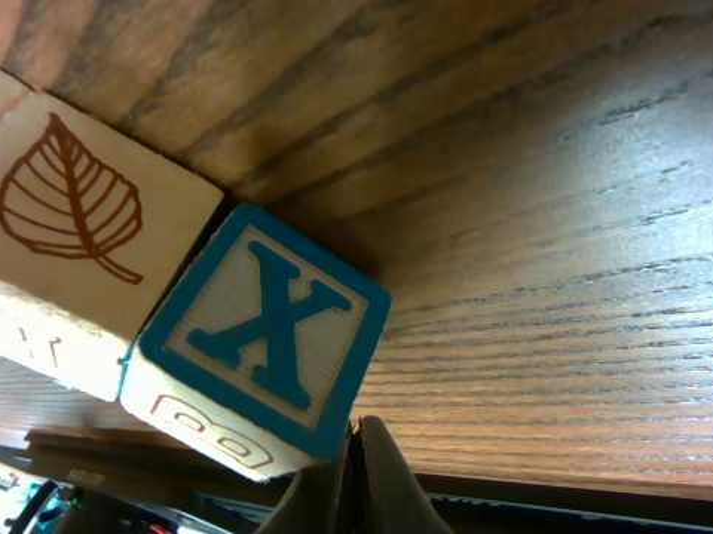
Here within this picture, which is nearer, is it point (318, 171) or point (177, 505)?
point (318, 171)

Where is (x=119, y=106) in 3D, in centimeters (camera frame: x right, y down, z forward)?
(-3.5, -2.4, 6.9)

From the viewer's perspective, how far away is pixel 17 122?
0.068m

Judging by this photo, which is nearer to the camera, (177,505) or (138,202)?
(138,202)

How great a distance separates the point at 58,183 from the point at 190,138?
19 mm

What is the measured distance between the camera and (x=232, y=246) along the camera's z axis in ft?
0.238

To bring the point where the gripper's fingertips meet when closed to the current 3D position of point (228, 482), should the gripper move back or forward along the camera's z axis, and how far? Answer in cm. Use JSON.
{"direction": "forward", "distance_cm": 13.4}

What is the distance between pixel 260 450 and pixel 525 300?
0.047 metres

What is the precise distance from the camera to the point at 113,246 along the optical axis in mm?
66

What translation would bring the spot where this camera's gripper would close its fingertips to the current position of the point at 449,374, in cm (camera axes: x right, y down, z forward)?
(2.1, -1.1, 1.0)

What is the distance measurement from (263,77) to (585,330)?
0.209ft

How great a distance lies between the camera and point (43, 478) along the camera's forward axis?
30.9cm

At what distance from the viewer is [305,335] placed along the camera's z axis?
0.072m

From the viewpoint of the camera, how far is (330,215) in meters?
0.075

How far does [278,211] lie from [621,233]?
0.050 meters

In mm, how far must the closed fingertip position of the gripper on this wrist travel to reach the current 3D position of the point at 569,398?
46

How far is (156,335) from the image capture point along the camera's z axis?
0.063 meters

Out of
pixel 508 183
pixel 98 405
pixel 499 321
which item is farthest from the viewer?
pixel 98 405

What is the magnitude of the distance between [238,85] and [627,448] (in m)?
0.111

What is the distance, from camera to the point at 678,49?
1.72 inches

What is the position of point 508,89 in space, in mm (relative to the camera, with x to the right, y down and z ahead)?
(16, -19, 51)

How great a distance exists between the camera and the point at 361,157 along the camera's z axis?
6.5 centimetres

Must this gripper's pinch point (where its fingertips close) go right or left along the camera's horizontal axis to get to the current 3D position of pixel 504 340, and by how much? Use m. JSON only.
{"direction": "right", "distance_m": 0.028}

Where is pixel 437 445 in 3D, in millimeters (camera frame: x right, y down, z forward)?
(24, 53, 142)

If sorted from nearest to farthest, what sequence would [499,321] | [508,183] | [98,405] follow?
[508,183] < [499,321] < [98,405]

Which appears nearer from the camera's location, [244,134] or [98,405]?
[244,134]

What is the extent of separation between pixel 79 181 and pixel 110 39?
0.067 feet
